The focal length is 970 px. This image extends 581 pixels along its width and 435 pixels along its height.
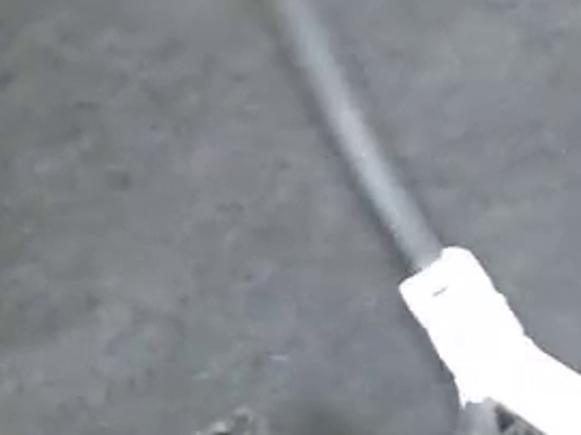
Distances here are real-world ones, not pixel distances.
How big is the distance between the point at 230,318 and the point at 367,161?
2.9 cm

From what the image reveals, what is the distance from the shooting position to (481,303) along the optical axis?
13.5 cm

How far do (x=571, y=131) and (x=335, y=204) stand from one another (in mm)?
34

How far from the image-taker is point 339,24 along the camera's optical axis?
13.3 centimetres

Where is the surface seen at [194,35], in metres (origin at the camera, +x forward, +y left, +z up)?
(0.132, 0.013, 0.024)

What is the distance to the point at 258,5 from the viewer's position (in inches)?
5.21

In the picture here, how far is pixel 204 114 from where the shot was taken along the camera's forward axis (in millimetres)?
133

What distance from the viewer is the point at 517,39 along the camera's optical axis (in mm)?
134

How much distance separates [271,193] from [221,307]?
0.017 metres

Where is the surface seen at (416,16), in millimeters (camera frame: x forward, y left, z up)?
(133, -17, 27)

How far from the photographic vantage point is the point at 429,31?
0.437 ft

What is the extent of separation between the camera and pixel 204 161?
13.3 centimetres

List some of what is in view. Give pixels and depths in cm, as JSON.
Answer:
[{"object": "small white two-prong plug", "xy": [532, 376], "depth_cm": 13.5}]

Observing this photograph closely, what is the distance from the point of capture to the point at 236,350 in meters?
0.134
